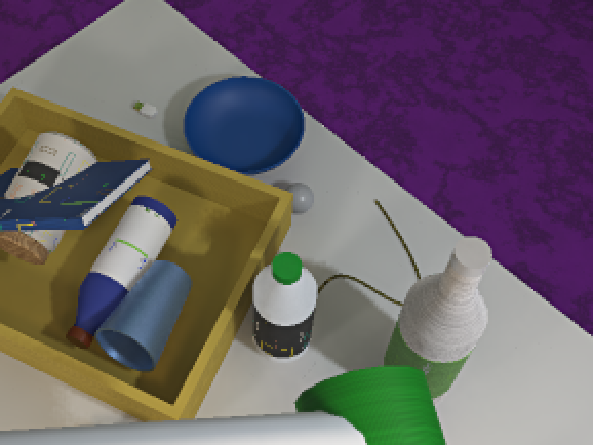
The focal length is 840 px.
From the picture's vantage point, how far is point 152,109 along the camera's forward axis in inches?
44.71

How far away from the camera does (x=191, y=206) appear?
1070 mm

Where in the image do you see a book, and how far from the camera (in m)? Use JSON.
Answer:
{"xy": [46, 204], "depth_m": 0.879}

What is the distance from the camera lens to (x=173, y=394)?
37.22 inches

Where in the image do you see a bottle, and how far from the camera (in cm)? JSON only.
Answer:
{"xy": [120, 265], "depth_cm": 95.6}

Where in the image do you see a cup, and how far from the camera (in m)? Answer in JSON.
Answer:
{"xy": [146, 316], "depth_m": 0.905}

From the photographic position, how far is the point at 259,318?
899 mm

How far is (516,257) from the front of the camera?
1885mm

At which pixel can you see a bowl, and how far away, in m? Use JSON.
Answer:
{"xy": [245, 124], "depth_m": 1.137}

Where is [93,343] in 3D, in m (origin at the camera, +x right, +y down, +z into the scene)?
(-0.238, 0.142, 0.970)

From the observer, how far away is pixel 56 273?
1012mm

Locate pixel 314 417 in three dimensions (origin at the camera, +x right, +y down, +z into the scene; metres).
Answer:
(0.010, 0.120, 0.531)

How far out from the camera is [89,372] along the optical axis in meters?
0.878

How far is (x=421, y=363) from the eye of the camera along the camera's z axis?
841 mm
